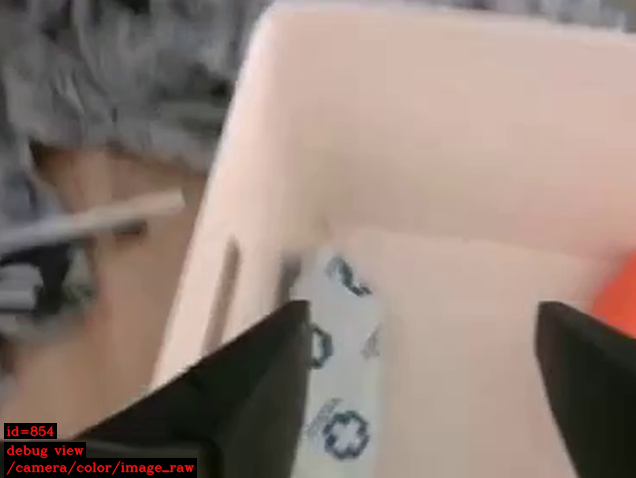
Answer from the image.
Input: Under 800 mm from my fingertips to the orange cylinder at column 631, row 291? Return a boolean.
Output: True
